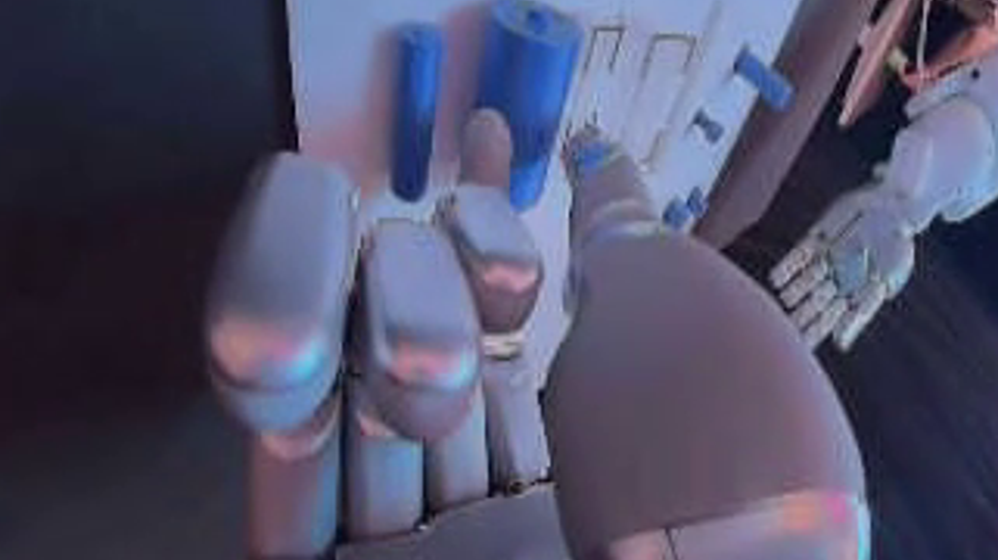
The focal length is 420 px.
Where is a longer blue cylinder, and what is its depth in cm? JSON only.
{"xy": [530, 54], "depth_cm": 12.9}
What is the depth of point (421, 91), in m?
0.12
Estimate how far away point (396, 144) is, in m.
0.14
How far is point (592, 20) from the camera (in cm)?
17.8
